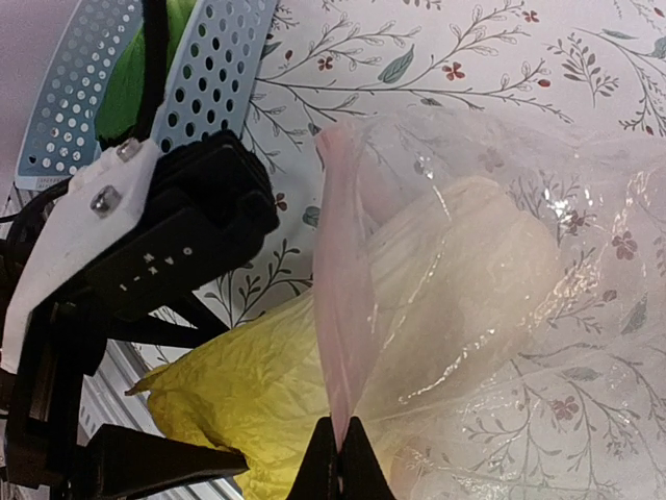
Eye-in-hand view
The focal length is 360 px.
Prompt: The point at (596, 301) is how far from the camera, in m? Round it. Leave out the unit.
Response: 0.16

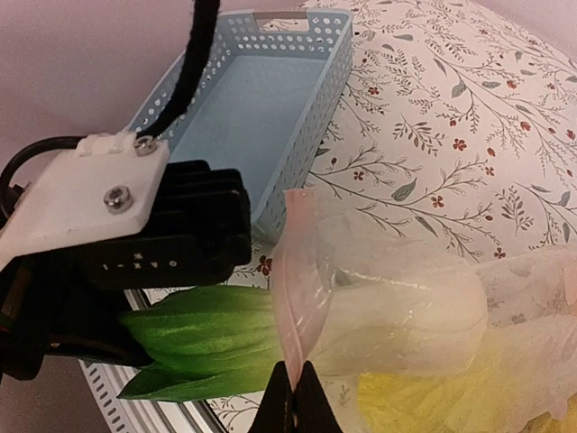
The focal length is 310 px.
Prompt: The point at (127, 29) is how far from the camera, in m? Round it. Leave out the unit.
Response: 0.38

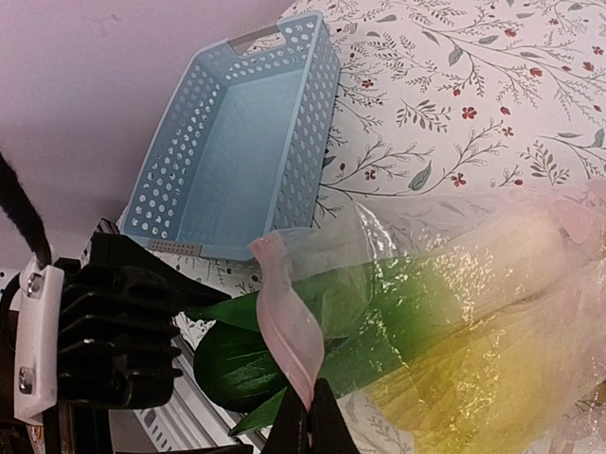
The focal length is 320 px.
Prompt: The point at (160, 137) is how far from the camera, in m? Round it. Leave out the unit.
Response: 0.37

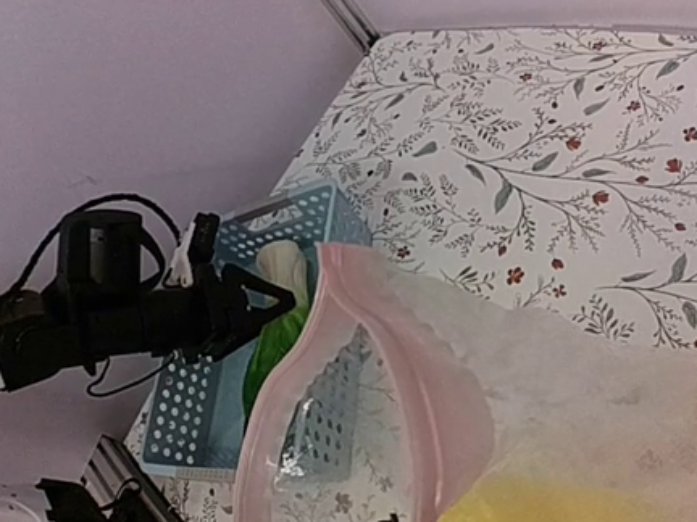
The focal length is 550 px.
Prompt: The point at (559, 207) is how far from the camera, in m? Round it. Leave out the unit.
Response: 0.47

